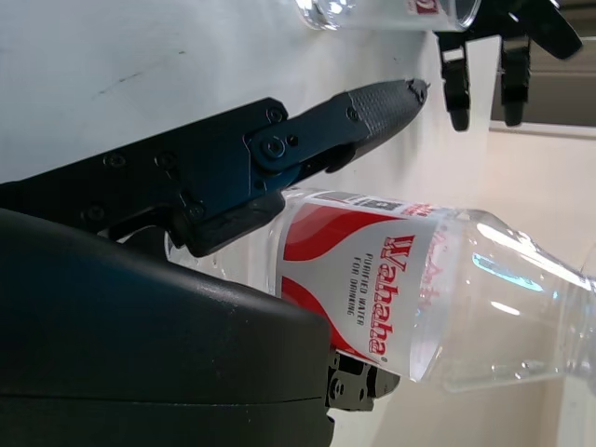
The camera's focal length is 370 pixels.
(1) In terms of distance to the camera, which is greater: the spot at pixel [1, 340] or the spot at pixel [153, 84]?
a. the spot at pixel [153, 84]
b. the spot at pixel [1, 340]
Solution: a.
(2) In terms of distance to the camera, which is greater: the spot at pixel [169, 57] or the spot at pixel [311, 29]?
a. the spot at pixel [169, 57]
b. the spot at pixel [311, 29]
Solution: b.
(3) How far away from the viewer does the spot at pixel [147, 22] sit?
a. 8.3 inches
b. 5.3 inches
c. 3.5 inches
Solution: b.
